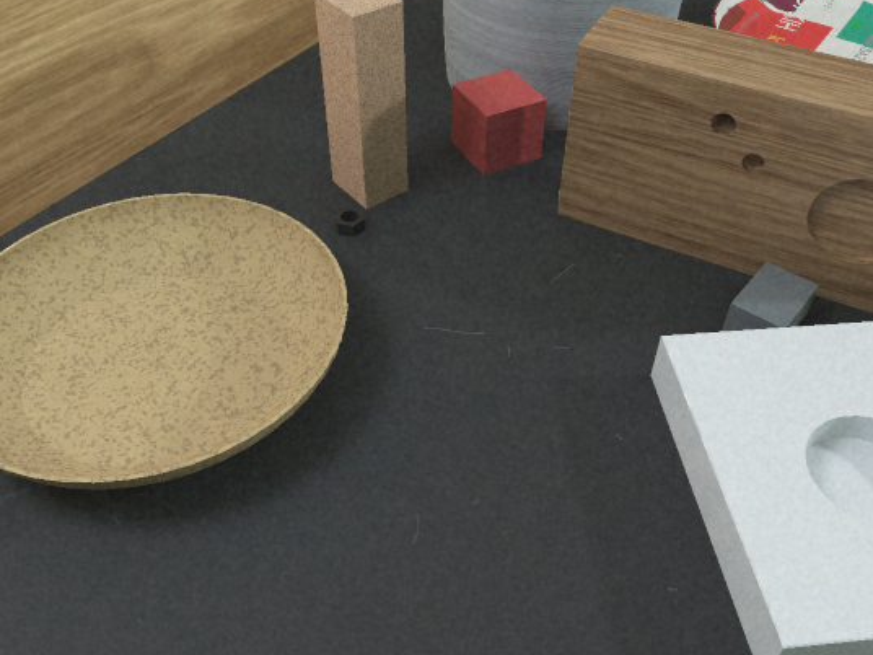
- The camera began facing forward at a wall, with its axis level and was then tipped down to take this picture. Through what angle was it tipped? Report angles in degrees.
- around 45 degrees
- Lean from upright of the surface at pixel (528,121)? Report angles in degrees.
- around 0 degrees
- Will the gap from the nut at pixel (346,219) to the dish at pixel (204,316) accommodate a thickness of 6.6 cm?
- nope
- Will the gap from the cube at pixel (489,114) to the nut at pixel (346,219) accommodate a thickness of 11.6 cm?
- nope
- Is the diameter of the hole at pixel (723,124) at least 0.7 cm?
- yep
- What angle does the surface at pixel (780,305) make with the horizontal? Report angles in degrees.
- around 0 degrees
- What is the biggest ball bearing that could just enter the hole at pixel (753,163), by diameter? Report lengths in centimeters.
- around 0.9 cm
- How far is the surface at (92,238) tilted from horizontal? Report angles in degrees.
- around 53 degrees
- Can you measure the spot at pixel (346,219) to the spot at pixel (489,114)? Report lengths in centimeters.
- around 8.4 cm
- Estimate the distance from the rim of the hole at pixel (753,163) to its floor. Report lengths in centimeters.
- around 0.5 cm
